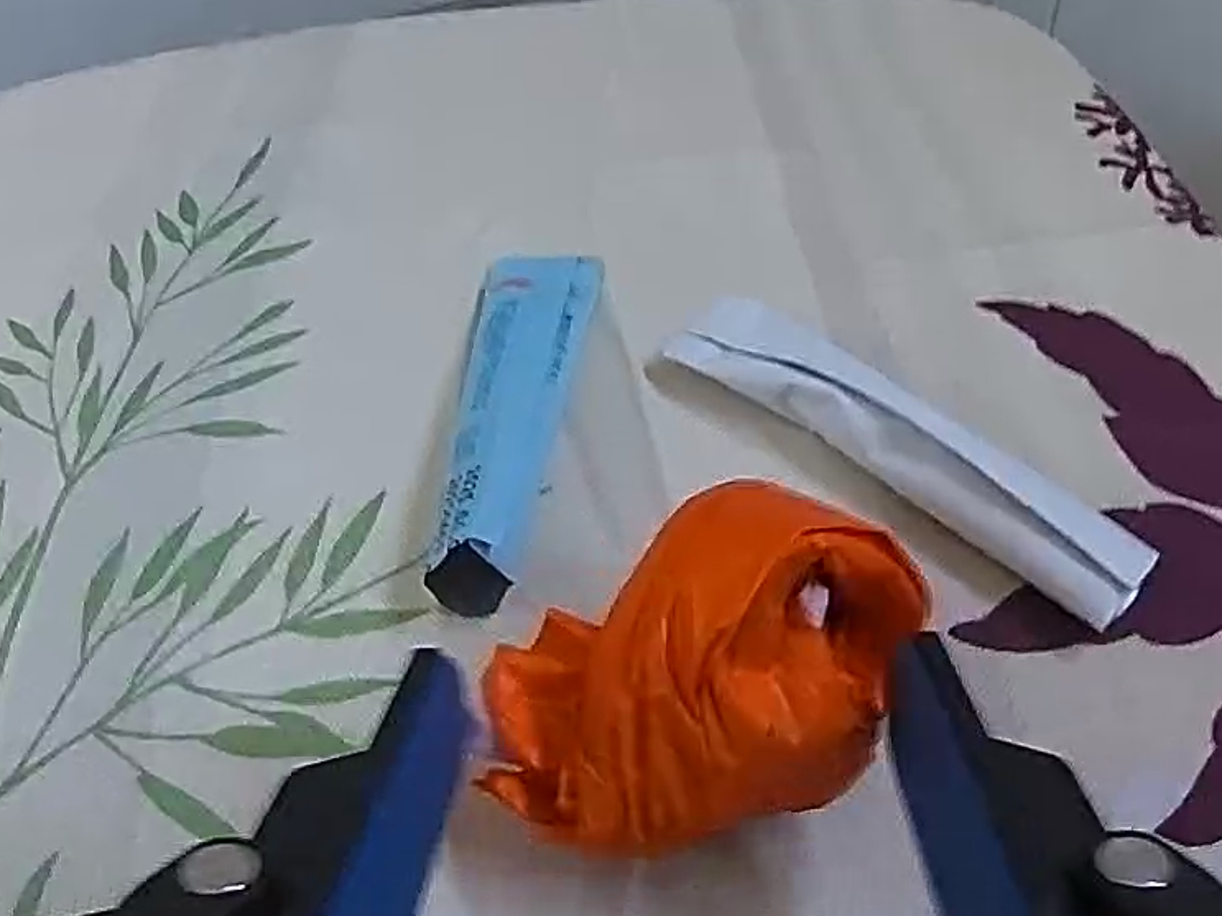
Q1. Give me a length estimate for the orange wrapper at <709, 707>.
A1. Estimated 2.1 in.

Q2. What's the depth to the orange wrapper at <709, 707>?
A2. That's 4.2 in.

